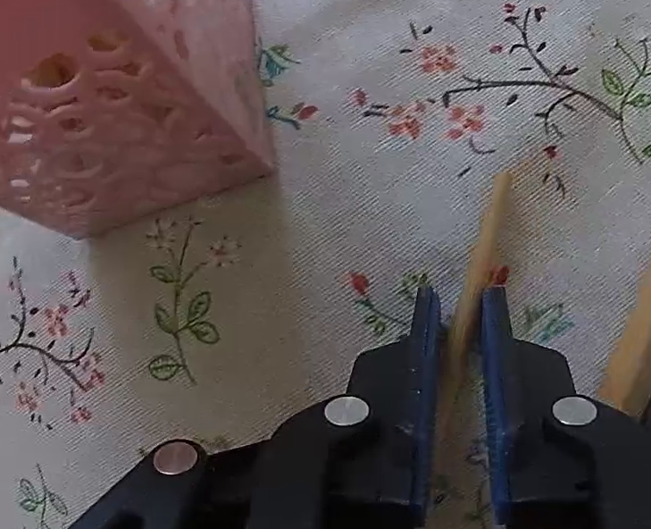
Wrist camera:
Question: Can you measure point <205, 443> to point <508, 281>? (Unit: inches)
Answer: ~3.5 inches

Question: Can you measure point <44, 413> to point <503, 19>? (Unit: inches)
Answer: ~7.1 inches

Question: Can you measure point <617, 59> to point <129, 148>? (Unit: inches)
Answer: ~4.9 inches

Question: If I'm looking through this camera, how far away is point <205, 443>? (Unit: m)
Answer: ~0.139 meters

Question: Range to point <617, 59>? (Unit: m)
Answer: ~0.124 meters

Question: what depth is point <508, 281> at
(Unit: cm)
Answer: ~12.5 centimeters

